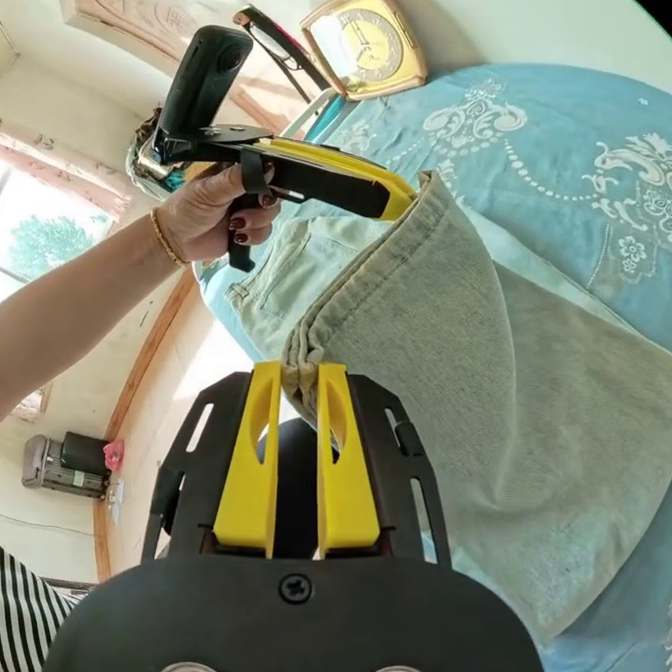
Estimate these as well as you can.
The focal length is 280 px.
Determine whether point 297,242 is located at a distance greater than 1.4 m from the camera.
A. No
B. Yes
A.
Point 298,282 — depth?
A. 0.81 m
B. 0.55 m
B.
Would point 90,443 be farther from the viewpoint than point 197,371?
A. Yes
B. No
A.
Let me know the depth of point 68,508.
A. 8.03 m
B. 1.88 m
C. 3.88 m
B.
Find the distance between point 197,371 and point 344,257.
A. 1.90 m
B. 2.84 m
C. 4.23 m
A.
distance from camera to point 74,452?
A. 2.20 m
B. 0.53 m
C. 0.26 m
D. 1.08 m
A.
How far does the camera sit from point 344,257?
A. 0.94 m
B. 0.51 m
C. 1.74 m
B.
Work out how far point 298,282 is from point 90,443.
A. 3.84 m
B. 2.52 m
A.
